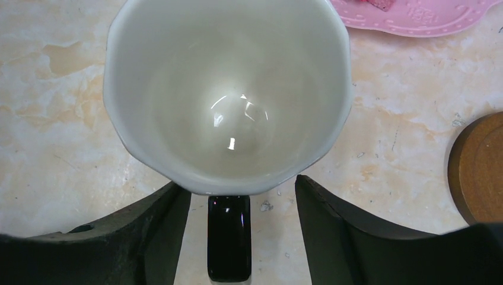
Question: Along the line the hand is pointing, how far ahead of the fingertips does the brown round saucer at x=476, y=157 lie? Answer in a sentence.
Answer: The approach depth from the fingertips to the brown round saucer is about 3.7cm.

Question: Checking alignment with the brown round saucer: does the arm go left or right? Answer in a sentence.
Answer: The lateral correction needed for the brown round saucer is to the right.

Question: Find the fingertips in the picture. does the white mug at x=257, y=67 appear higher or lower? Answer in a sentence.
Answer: The white mug at x=257, y=67 is higher in the picture.

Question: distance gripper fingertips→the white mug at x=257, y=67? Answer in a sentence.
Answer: Measured at the fingertips, my distance to the white mug is 6.3cm.

